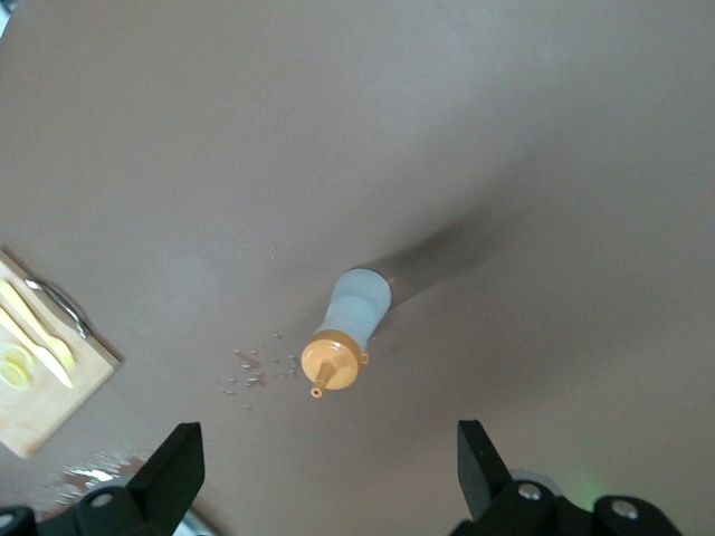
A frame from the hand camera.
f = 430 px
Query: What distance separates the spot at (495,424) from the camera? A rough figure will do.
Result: 22 inches
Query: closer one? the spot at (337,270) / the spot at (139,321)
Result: The spot at (337,270)
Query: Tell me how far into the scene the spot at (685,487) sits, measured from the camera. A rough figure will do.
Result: 21 inches
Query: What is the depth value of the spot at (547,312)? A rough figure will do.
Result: 20 inches
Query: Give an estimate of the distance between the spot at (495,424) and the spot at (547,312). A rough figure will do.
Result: 7 inches
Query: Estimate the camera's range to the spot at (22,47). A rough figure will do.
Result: 20 inches
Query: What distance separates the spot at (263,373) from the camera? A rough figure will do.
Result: 24 inches
